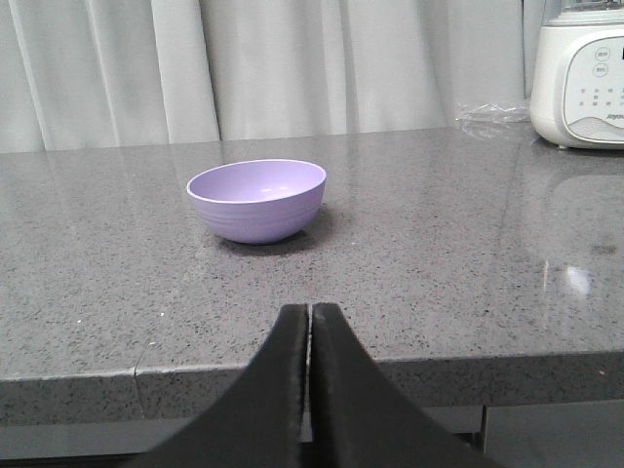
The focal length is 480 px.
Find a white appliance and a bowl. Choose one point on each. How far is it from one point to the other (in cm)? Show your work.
White appliance: pixel (577, 99), depth ≈ 62.1 cm
Bowl: pixel (252, 202), depth ≈ 40.0 cm
Gap across the image ≈ 41.2 cm
Depth gap = 62.1 - 40.0 = 22.1 cm
Total distance = √(gap across the image² + depth gap²) = √(41.2² + 22.1²) = 46.8 cm
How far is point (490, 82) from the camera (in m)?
0.871
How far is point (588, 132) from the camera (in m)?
0.630
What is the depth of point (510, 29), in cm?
82.8
